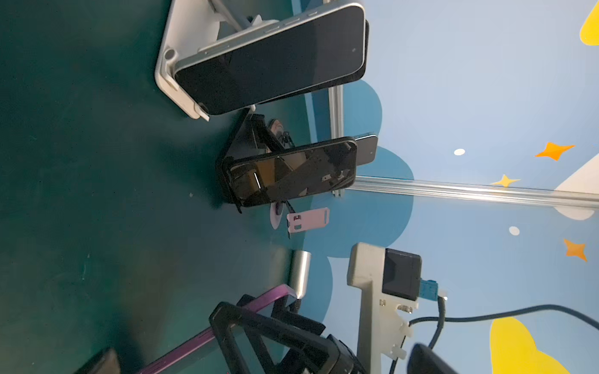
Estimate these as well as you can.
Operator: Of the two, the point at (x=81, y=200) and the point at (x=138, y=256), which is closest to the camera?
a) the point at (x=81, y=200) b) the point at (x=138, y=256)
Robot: a
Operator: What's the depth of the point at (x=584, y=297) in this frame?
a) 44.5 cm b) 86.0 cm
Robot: b
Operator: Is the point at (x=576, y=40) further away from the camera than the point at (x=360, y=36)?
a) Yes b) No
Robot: a
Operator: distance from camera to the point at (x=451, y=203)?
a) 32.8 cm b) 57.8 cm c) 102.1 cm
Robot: c
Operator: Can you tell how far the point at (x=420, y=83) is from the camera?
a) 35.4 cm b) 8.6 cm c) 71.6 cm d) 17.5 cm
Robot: c
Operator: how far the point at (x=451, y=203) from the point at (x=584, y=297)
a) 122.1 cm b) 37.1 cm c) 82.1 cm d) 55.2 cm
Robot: b
